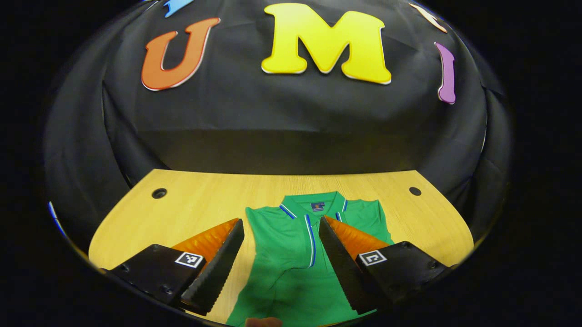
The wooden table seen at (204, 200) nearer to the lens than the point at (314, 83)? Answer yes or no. No
